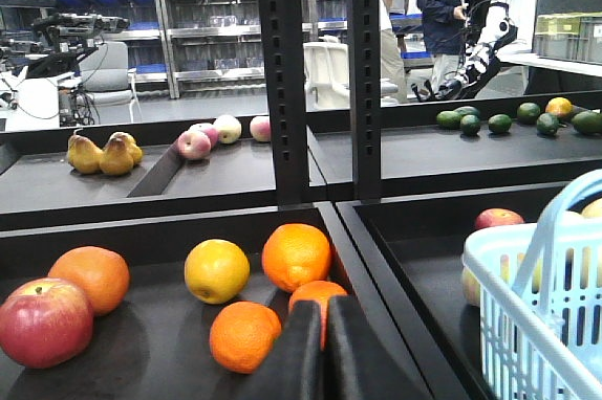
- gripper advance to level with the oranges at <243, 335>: 13 inches.
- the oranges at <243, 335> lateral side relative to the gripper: Left.
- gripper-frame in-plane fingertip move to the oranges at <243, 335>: 3 inches to the left, 10 inches down.
